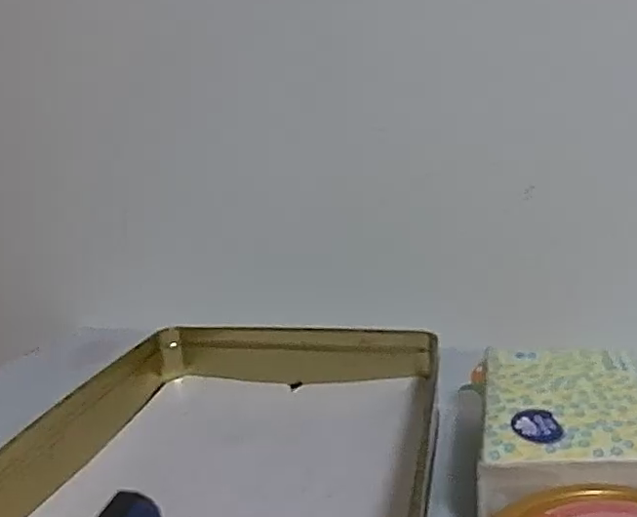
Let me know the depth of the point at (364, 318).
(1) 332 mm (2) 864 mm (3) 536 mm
3
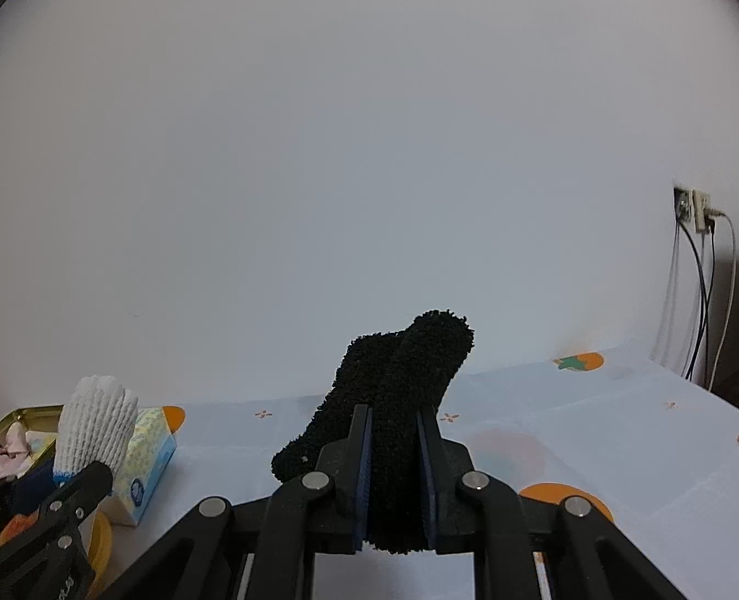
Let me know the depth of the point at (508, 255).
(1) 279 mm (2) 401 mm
2
